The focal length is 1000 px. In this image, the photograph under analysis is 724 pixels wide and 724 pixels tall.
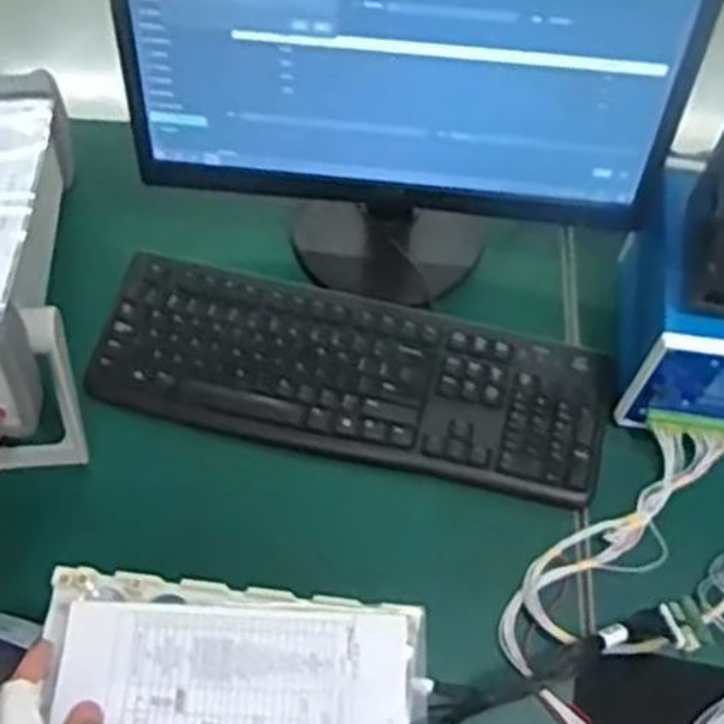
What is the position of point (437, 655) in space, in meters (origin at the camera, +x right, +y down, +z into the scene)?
(0.059, 0.230, 0.774)

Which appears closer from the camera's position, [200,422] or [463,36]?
[463,36]

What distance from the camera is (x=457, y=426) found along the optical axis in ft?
2.759

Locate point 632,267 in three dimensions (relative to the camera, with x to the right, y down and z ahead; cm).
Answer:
(23.9, -8.2, 89.4)

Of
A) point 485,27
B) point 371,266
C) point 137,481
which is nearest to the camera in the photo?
point 485,27

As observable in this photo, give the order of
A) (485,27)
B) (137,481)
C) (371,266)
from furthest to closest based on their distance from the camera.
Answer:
1. (371,266)
2. (137,481)
3. (485,27)

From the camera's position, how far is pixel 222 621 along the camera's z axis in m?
0.612

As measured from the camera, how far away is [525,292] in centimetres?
92.8

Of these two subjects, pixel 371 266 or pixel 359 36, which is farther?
pixel 371 266

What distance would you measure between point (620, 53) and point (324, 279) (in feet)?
1.090

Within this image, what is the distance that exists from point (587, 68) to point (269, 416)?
370 millimetres

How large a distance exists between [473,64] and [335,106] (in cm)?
11.3

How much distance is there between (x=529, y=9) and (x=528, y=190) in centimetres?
15.9

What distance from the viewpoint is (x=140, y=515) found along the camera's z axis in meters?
0.822

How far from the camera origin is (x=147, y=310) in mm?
882

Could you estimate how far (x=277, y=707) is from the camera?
0.584 meters

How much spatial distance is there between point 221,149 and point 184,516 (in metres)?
0.309

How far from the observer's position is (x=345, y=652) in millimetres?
601

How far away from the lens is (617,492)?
0.828 meters

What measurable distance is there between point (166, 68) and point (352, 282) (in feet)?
0.873

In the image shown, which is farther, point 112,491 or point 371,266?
point 371,266

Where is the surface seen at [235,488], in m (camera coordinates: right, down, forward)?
(-0.107, 0.107, 0.833)

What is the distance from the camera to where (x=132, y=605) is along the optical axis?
617 millimetres
